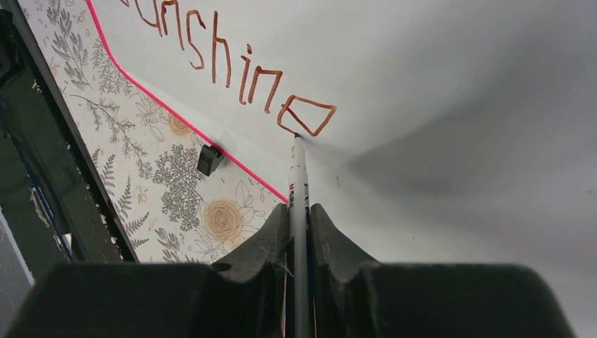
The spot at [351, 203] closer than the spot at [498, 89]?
No.
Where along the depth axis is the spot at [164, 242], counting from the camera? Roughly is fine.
311 millimeters.
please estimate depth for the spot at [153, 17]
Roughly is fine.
195 millimeters.
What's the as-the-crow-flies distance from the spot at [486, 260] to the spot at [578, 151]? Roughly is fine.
80 millimeters.
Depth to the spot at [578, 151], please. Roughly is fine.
101 millimeters.
